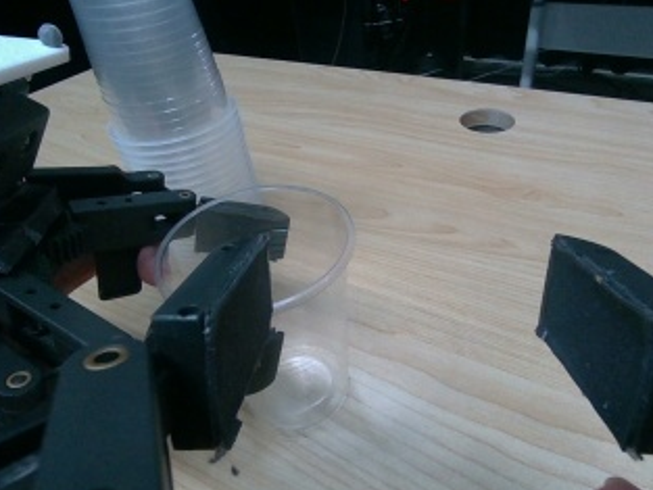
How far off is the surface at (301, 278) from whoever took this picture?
0.201 meters
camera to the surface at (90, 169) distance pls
0.198 meters
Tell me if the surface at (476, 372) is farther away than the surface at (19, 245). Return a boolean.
true
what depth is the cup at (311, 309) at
0.153 meters
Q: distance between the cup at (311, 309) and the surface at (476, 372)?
0.107 meters
